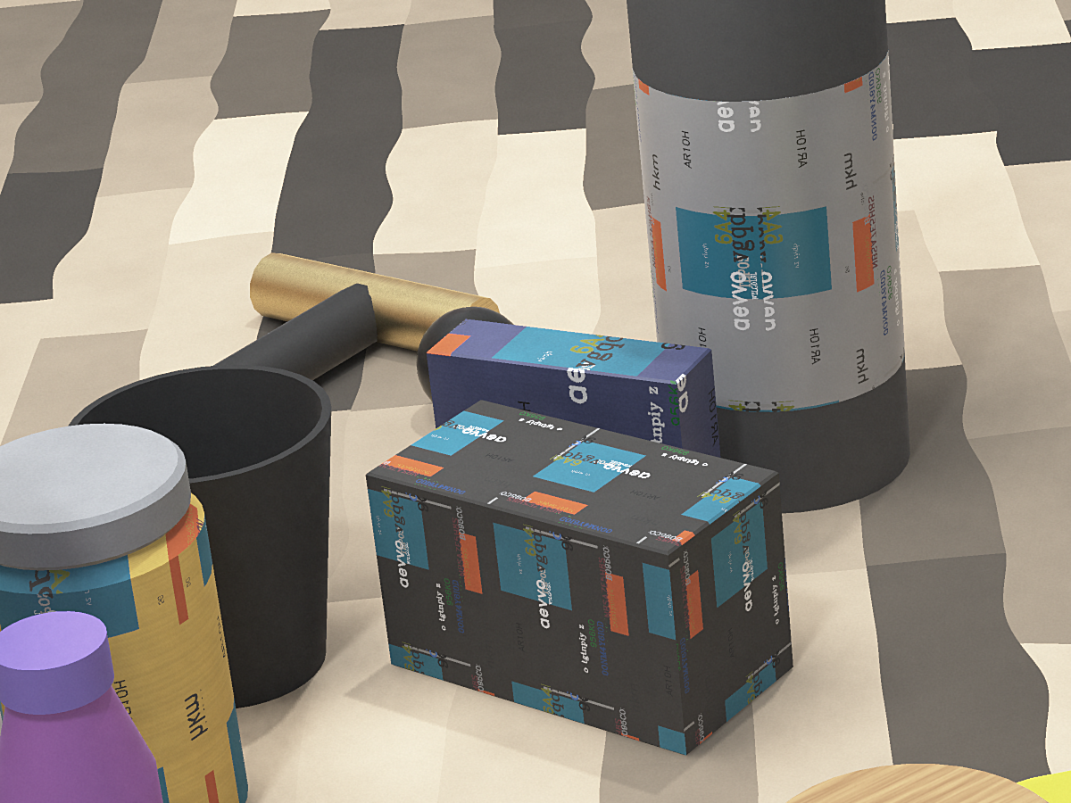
* **the spot at pixel (x=256, y=12) range from camera (feet):** 5.6
* **the box near (x=584, y=573) range from camera (feet):** 3.3
* **the spot at pixel (x=123, y=262) range from camera (feet):** 4.7
* **the spot at pixel (x=435, y=481) range from camera (feet):** 3.4
